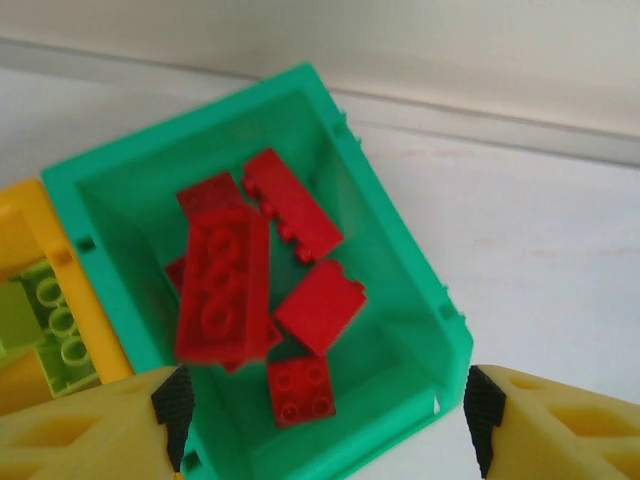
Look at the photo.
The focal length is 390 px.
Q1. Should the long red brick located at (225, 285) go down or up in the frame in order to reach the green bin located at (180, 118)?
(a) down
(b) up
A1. b

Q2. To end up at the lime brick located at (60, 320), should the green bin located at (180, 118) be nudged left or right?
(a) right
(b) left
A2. b

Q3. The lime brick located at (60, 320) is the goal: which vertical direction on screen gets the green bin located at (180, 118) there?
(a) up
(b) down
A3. b

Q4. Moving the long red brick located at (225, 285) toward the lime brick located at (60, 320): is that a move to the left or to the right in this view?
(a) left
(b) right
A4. a

